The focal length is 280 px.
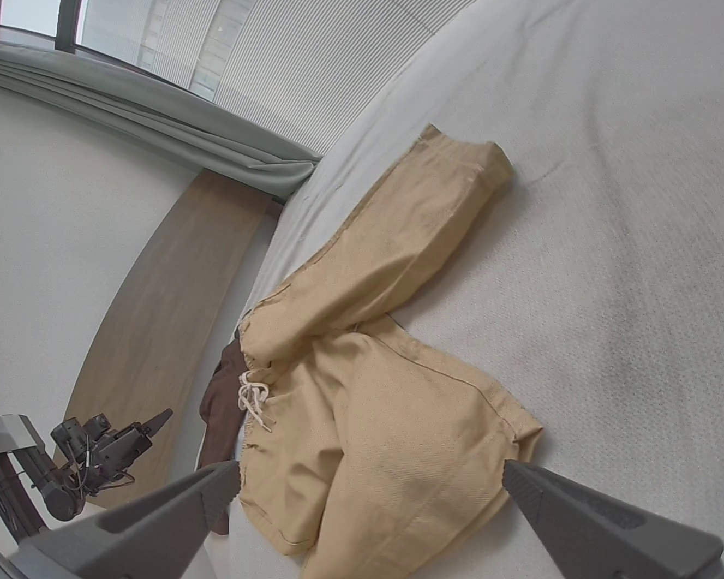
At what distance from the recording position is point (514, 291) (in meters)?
0.15

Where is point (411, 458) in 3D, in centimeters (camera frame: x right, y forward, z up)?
(2.3, 11.4, -7.7)

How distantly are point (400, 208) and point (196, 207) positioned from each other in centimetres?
122.5

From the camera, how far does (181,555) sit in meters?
0.05

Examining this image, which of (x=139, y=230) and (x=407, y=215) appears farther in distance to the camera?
(x=139, y=230)

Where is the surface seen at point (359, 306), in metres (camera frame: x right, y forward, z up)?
(-0.003, 0.253, -0.015)

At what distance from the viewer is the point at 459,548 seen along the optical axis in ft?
0.32

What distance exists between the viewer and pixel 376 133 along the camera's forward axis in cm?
61.7

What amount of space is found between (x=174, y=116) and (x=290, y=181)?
24.31 inches

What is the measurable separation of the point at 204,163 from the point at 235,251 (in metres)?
0.46

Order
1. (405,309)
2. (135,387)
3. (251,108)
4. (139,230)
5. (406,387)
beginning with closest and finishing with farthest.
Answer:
1. (406,387)
2. (405,309)
3. (135,387)
4. (139,230)
5. (251,108)

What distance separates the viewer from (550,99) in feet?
0.61

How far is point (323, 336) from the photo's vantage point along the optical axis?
29.6 centimetres

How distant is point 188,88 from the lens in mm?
1087

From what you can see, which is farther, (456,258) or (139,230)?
(139,230)

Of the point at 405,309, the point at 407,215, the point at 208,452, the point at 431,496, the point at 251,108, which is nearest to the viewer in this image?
the point at 431,496

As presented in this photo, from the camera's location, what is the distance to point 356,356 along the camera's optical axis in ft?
0.78

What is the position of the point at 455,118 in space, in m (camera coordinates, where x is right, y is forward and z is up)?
(0.113, 0.314, 0.213)

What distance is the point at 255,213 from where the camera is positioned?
1341mm

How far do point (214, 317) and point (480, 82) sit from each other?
1087 millimetres

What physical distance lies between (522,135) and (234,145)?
1301mm

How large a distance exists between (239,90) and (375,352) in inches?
57.29

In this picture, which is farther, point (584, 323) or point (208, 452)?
point (208, 452)
